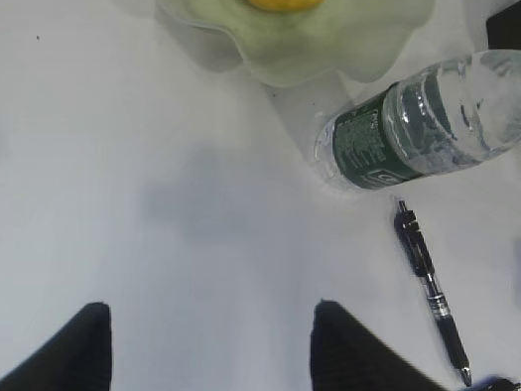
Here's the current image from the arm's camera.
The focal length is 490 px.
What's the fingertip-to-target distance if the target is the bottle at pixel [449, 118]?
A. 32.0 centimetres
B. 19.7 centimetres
B
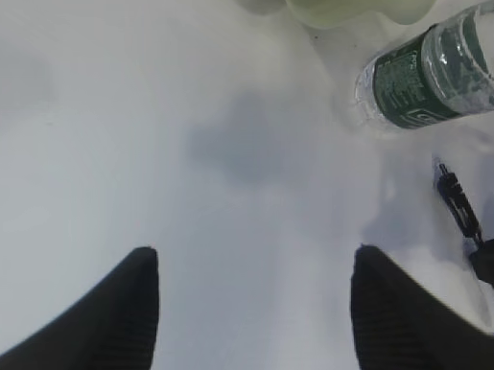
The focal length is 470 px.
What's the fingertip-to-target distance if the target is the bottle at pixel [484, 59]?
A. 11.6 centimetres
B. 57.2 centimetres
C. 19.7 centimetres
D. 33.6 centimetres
C
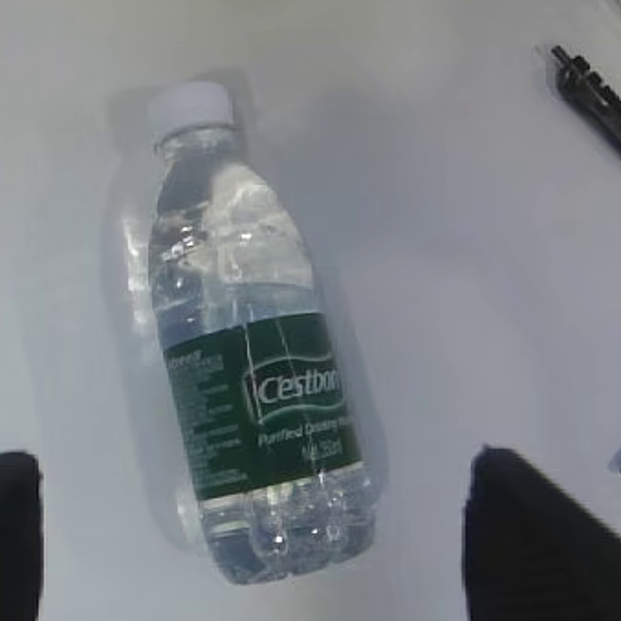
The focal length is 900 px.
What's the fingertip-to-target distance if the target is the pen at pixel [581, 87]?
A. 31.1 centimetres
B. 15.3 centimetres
A
